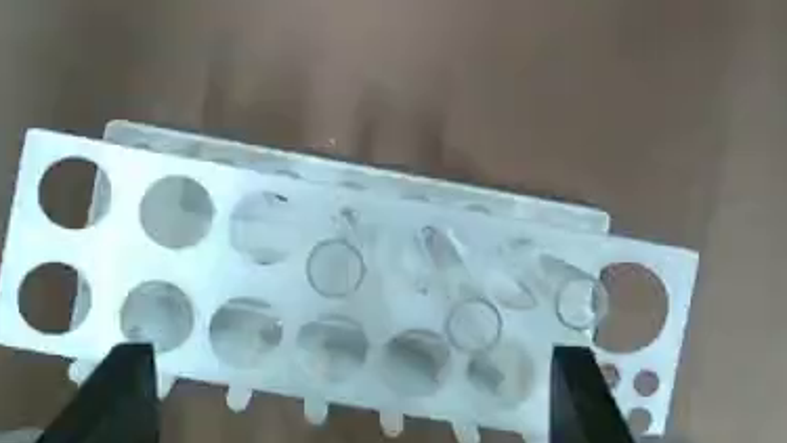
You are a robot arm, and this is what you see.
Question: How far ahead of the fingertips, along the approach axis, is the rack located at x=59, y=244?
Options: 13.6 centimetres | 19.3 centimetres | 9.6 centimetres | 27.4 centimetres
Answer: 9.6 centimetres

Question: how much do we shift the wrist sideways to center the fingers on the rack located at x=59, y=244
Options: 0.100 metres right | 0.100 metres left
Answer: 0.100 metres left

